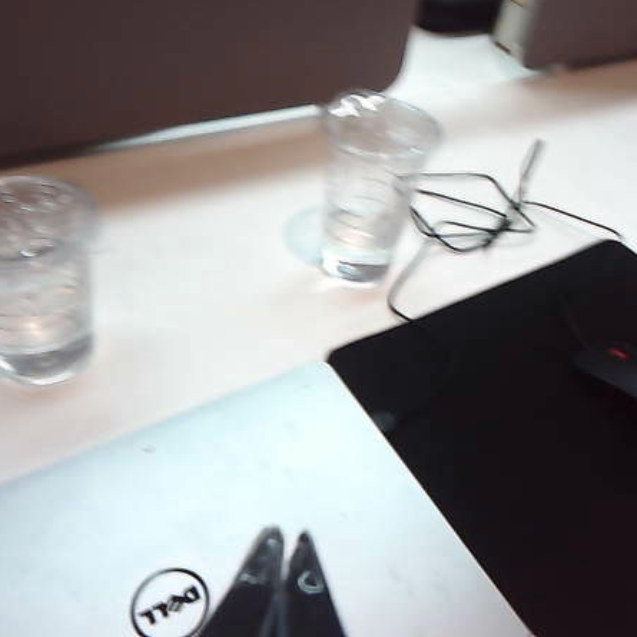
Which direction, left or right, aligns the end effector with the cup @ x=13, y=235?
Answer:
left
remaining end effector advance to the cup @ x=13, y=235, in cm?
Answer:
29.3
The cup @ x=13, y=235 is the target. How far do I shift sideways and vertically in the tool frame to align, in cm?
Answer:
left 19.6, then down 7.9
